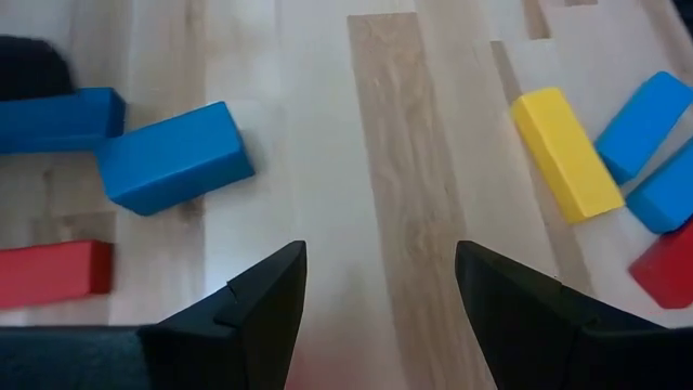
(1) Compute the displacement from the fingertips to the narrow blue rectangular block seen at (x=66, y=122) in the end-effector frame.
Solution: Head 0.151m to the left, 0.032m up and 0.077m forward.
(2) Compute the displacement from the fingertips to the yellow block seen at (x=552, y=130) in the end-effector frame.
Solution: Head 0.099m to the right, 0.026m up and 0.093m forward.
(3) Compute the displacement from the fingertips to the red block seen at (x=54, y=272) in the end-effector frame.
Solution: Head 0.138m to the left, 0.026m down and 0.033m forward.
